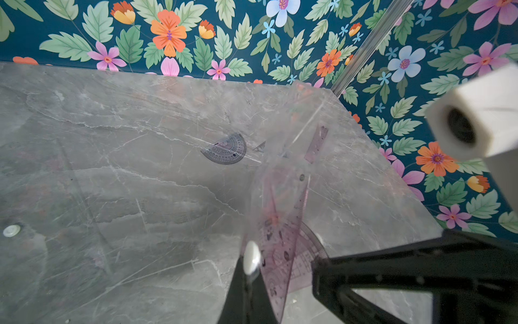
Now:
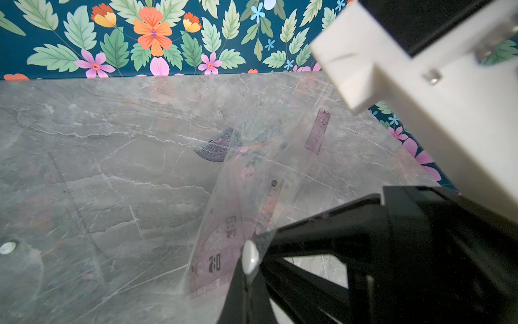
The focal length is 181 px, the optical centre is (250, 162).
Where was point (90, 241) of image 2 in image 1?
[96, 230]
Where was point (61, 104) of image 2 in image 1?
[71, 92]
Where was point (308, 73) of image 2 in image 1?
[308, 89]
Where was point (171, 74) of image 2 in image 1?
[180, 75]
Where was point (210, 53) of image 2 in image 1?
[220, 59]
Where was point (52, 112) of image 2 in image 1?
[62, 100]
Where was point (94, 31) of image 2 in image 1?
[111, 25]
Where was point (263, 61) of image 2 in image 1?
[268, 73]
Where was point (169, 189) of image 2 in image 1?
[175, 186]
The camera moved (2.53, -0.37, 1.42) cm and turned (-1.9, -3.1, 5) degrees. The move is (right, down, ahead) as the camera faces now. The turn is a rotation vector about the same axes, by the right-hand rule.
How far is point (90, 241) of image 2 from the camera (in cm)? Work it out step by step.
Same point in image 1: (96, 230)
Lens distortion: small, but non-square pixels can throw off triangulation
Depth ≈ 22.4 cm
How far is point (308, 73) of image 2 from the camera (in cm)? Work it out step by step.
Same point in image 1: (308, 89)
Lens distortion: small
Corrected for the turn = (308, 89) rotated by (1.9, 3.1, -5) degrees = (313, 75)
Parallax in x = 313 - 308 = 5 px, too small to triangulate
Depth ≈ 58.9 cm
